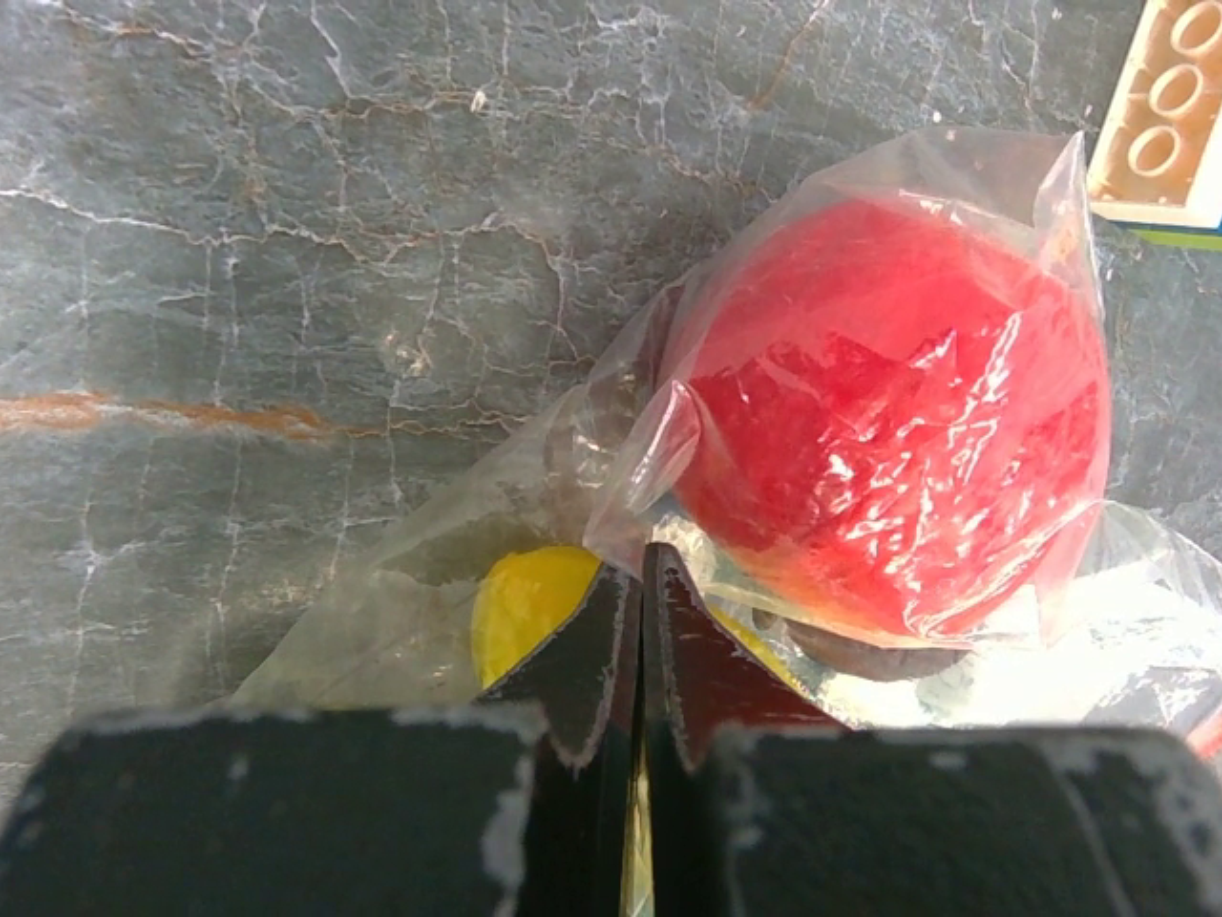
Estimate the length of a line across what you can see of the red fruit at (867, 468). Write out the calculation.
True size ≈ 6.7 cm
Edges: (808, 620), (963, 227)
Apparent size = √((963 − 808)² + (620 − 227)²) = 422 px
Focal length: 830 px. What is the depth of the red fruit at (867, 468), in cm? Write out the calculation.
Depth = focal length × true size / apparent size = 830 × 6.7 / 422 = 13.2 cm
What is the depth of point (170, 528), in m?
0.14
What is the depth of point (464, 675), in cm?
17.1
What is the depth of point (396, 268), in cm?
14.4
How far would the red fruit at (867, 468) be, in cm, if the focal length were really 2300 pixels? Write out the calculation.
Depth = focal length × true size / apparent size = 2300 × 6.7 / 422 = 36.5 cm
